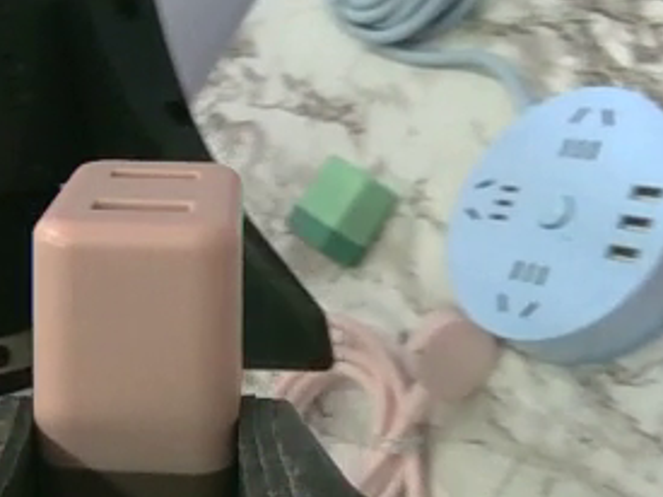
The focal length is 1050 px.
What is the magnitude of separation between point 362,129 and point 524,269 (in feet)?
0.599

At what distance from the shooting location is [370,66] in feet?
1.964

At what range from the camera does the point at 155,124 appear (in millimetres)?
251

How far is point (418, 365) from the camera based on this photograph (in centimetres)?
44.1

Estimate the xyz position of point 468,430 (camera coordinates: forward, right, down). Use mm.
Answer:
(451, 57, 77)

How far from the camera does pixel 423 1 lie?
1.772 feet

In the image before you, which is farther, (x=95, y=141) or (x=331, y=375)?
(x=331, y=375)

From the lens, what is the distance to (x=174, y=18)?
742 millimetres

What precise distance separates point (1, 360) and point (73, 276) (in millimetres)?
137

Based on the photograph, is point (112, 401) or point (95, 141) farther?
point (95, 141)

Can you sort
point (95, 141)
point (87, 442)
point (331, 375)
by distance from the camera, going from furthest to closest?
point (331, 375)
point (95, 141)
point (87, 442)

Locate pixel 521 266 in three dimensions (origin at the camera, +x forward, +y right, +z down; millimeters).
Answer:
(428, 74, 8)

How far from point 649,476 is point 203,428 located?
0.976 ft

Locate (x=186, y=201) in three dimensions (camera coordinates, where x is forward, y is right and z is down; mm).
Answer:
(133, -19, -6)

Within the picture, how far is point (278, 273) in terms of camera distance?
0.734 feet

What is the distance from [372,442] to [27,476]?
1.167 feet

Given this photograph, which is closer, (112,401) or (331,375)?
(112,401)

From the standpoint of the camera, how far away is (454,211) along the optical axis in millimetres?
465

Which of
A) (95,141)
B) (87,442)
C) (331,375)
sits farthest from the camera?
(331,375)

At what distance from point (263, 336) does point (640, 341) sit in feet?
0.731

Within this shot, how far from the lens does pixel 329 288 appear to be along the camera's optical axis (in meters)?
0.551

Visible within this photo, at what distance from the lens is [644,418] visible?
0.397 metres

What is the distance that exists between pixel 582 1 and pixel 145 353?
42.0cm
